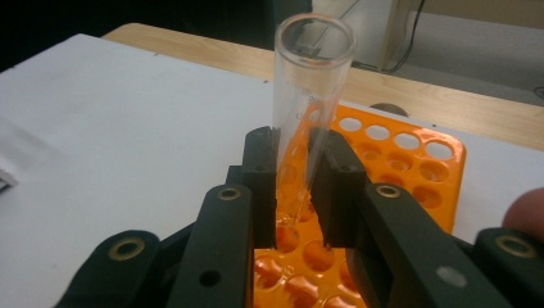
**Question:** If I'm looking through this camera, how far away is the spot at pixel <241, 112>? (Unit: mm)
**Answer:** Somewhere near 324 mm.

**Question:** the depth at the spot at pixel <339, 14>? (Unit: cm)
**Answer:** Maybe 205.0 cm.

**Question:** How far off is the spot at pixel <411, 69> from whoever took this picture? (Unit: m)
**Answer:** About 1.435 m from the camera.

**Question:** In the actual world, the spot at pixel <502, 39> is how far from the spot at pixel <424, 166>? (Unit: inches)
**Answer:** Somewhere around 75.9 in.

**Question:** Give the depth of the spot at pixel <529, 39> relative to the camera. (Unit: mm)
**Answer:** It's 1530 mm away.

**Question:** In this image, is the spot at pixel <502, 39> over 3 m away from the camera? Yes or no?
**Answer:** No.

